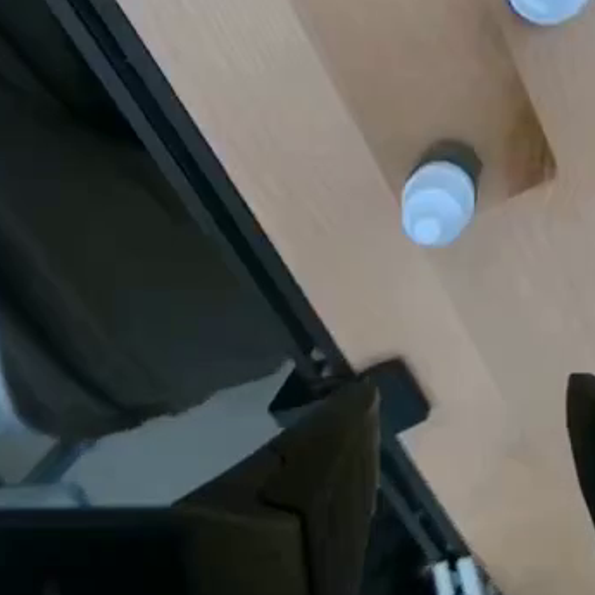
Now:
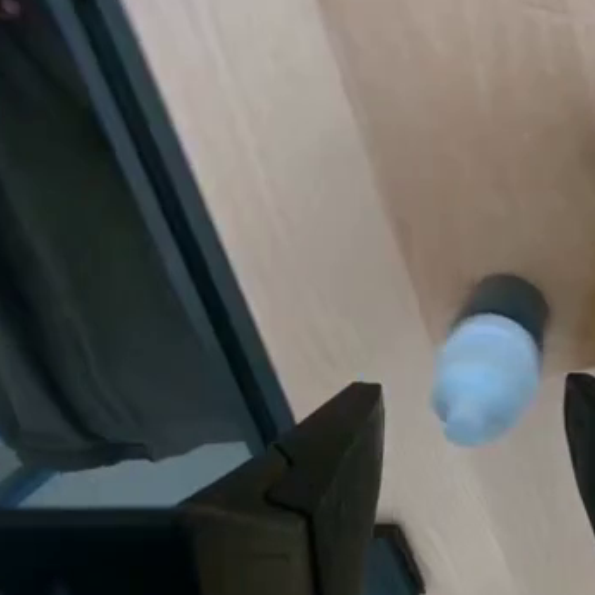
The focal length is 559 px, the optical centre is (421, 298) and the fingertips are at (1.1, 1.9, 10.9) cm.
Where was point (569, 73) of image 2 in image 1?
out of view
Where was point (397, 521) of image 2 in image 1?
[400, 357]
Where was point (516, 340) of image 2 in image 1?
[457, 176]
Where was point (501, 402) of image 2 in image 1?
[451, 216]
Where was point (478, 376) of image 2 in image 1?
[432, 200]
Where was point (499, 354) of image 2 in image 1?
[446, 185]
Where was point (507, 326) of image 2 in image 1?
[450, 167]
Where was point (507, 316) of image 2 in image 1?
[448, 161]
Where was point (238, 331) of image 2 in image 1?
[227, 204]
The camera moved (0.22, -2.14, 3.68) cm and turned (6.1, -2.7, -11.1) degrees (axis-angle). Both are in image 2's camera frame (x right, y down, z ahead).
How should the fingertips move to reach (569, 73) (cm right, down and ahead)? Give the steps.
Match in image 1: out of view, so can't triangulate
Estimated depth ≈ 10.2 cm
Right of the camera = (x − centre x) × depth / focal length = (569 − 421) × 10.2 / 559 = 2.7 cm
Down from the camera = (y − centre y) × depth / focal length = (73 − 298) × 10.2 / 559 = -4.1 cm
Offset = (right, down, depth) − fingertips = (2.7, -4.1, 10.2) − (1.1, 1.9, 10.9) = (1.6, -6.0, -0.7) cm
Is that point where the fingertips would close? no
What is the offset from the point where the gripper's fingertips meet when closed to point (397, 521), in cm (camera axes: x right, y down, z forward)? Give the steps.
Match in image 1: (400, 357)
Lens distortion: small
Corrected for the turn = (400, 357) rotated by (-6.1, 2.7, 11.1) degrees = (409, 415)
Shift in y = 415 − 521 = -106 px
Pixels from centre = 415 − 298 = 117 px
Depth = (focal length × move down − pixels from centre × move ahead) / shift = (559 × (-2.14) − 117 × 3.68) / (-106) = (-1196.26 − 430.56) / (-106) = -1626.82 / (-106) = 15.3 cm
Right of the camera = (x − centre x) × depth / focal length = (397 − 421) × 15.3 / 559 = -0.7 cm
Down from the camera = (y − centre y) × depth / focal length = (521 − 298) × 15.3 / 559 = 6.1 cm
Offset = (right, down, depth) − fingertips = (-0.7, 6.1, 15.3) − (1.1, 1.9, 10.9) = (-1.8, 4.2, 4.4) cm
Is that point where the fingertips would close? no
